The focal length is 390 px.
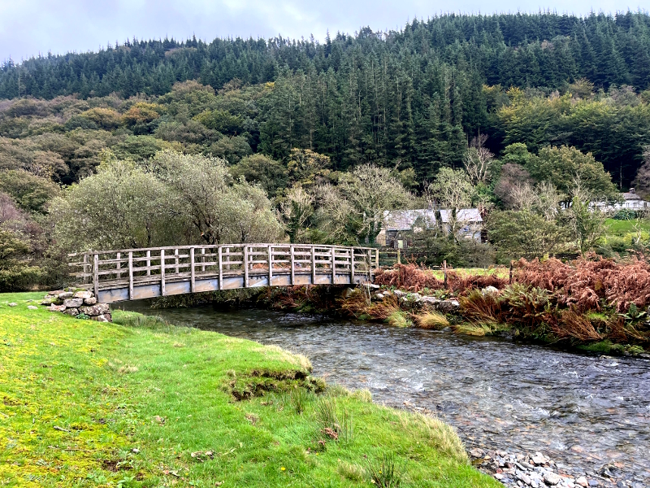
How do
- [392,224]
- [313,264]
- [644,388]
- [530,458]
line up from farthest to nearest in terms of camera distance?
[392,224], [313,264], [644,388], [530,458]

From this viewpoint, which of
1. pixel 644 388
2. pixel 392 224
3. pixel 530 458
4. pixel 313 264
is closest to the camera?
pixel 530 458

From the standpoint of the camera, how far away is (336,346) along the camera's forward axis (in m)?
15.9

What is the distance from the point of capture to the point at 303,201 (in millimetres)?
41438

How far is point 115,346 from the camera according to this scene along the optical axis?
37.7ft

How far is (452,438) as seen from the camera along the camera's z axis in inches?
279

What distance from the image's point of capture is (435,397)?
32.6ft

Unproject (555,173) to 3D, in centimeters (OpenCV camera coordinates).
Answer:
(2938, -896, 4928)

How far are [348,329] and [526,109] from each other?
66.3 m

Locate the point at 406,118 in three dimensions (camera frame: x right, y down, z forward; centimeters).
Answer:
(1395, -2144, 6600)

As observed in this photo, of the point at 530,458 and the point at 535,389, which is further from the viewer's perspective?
the point at 535,389

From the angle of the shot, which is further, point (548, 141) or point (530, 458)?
point (548, 141)

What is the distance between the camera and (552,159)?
169 feet

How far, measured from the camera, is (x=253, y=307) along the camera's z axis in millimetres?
27297

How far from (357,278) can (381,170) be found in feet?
80.7

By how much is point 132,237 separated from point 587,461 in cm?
2482

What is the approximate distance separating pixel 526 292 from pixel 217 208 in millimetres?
18798

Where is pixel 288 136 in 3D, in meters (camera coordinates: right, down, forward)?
(-6.24, -18.18, 65.25)

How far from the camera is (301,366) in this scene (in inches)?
428

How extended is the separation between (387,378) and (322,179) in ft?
141

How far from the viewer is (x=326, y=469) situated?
17.9ft

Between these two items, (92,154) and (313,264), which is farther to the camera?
(92,154)

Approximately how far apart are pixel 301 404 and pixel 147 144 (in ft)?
205
